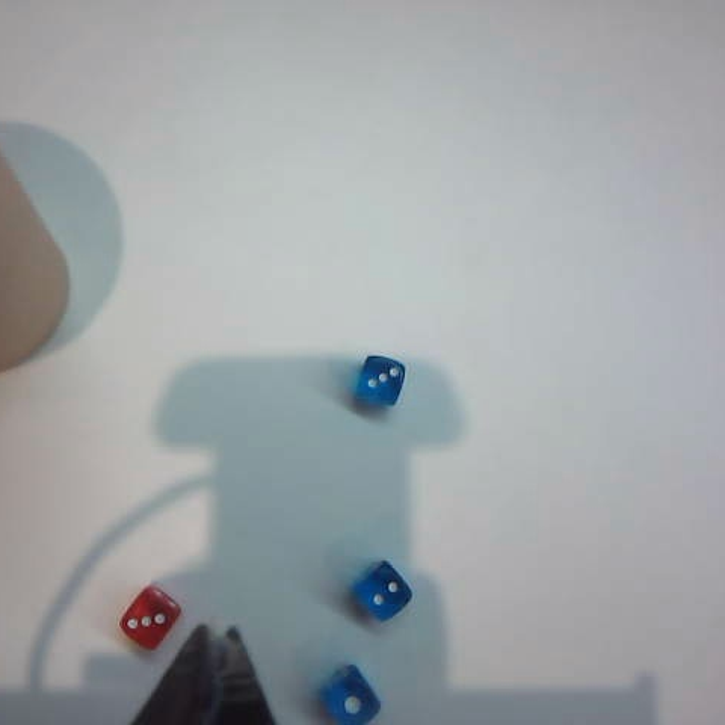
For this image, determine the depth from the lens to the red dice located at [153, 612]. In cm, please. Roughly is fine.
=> Roughly 18 cm.
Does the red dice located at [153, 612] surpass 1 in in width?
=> no
